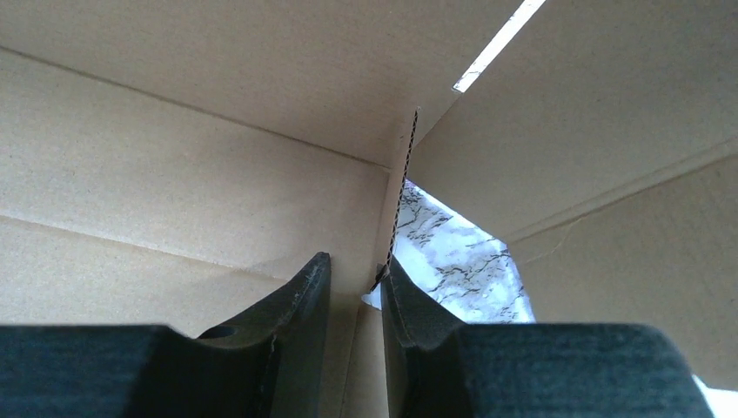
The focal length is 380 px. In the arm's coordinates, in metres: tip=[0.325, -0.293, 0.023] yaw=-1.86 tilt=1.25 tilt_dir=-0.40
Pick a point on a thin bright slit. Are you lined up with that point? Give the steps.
Thin bright slit: pixel (487, 57)
Spot straight below the gripper: (348, 265)
Gap right in the picture ≈ 0.015 m
Gap up in the picture ≈ 0.042 m
Picture right, in the arm's axes = (cos(yaw), sin(yaw)) = (cos(-1.86), sin(-1.86)) = (-0.285, -0.958)
Picture up, in the arm's axes = (-sin(yaw), cos(yaw)) = (0.958, -0.285)
Move = gap right × picture right + gap up × picture up = 0.015 × (-0.285, -0.958) + 0.042 × (0.958, -0.285) = (0.036, -0.026) m
Goal = tip + move = (0.325, -0.293) + (0.036, -0.026) = (0.361, -0.319) m
Distance to move = √(0.036² + (-0.026)²) = 0.044 m
Lined up (within 0.02 m)? 0.044 ≥ 0.02, so no
